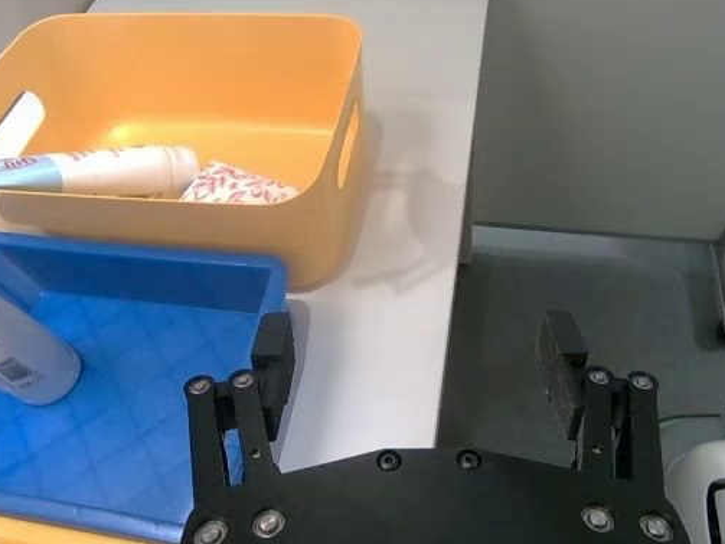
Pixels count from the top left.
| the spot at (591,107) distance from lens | 991 millimeters |
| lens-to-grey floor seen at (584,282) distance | 1351 millimeters |
